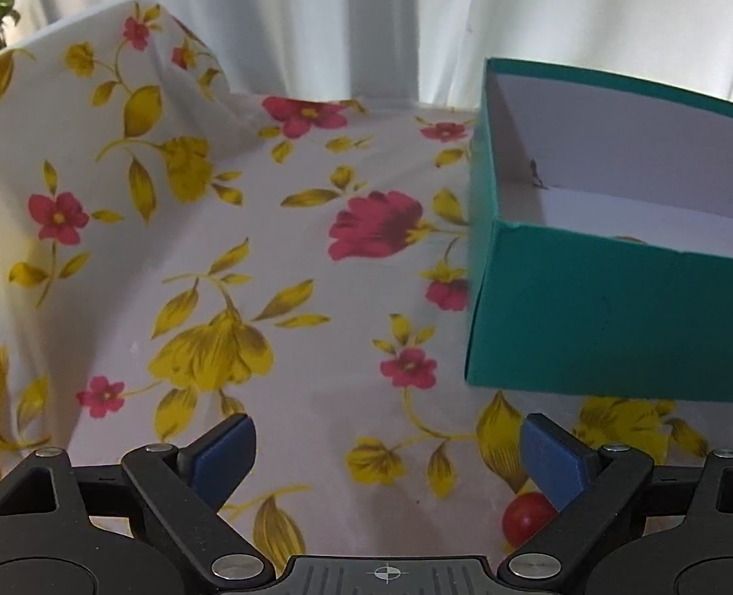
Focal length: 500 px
Let me know the depth of the spot at pixel (184, 262). [inches] Answer in a sentence. The spot at pixel (184, 262) lies at roughly 13.5 inches from the camera.
closest to cam between the spot at pixel (451, 358) and the spot at pixel (219, 176)? Answer in a sentence. From the camera's viewpoint, the closer of the spot at pixel (451, 358) and the spot at pixel (219, 176) is the spot at pixel (451, 358).
Camera-to-spot at pixel (540, 457) range? [inches] Answer in a sentence. Along the camera's viewing axis, the spot at pixel (540, 457) is 4.9 inches out.
the depth at the spot at pixel (60, 197)? [inches] Answer in a sentence. The camera sees the spot at pixel (60, 197) at a depth of 11.1 inches.
How far into the scene is the spot at pixel (486, 419), counting from the camera? [inches] Answer in a sentence. Relative to the camera, the spot at pixel (486, 419) sits at a depth of 9.8 inches.
If I'm looking through this camera, how far away is the spot at pixel (298, 513)? [inches] Answer in a sentence. From where the picture was taken, the spot at pixel (298, 513) is about 8.5 inches away.
